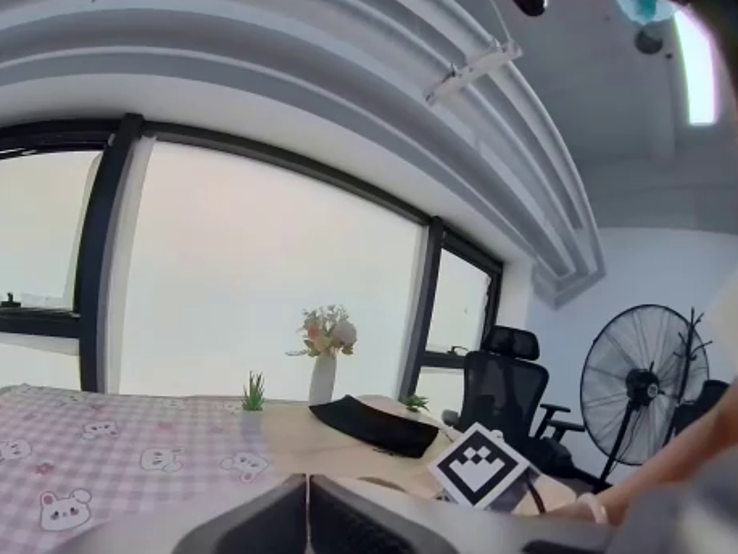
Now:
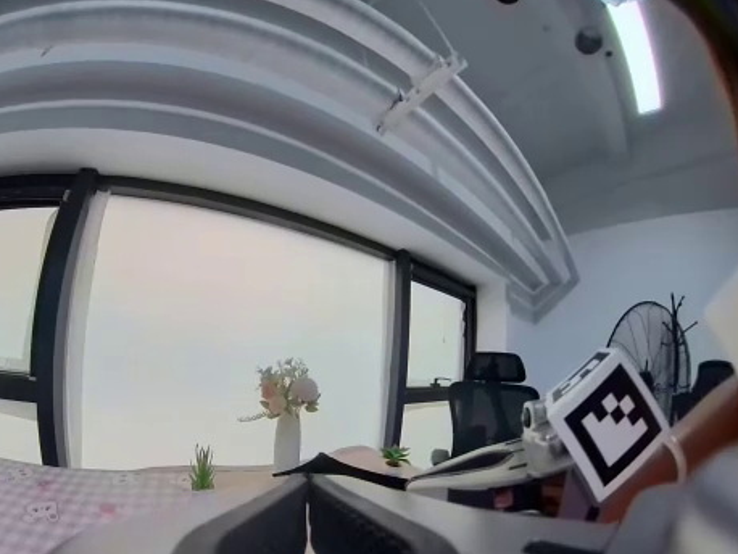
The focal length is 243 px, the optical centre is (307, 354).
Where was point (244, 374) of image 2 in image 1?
[278, 321]
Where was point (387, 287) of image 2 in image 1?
[418, 251]
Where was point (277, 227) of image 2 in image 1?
[319, 183]
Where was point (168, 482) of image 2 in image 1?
[215, 407]
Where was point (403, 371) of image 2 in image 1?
[424, 334]
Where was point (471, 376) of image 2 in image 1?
[487, 347]
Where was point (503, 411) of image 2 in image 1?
[513, 385]
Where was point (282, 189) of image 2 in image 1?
[329, 146]
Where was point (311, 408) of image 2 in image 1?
[347, 351]
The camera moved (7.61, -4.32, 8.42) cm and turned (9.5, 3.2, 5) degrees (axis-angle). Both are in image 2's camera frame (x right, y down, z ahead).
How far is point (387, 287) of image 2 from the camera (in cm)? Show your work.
Match in image 1: (418, 251)
Lens distortion: too large to triangulate
Depth by eye ≈ 144.3 cm
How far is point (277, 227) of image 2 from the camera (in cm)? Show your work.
Match in image 1: (319, 183)
Lens distortion: too large to triangulate
Depth by eye ≈ 113.9 cm
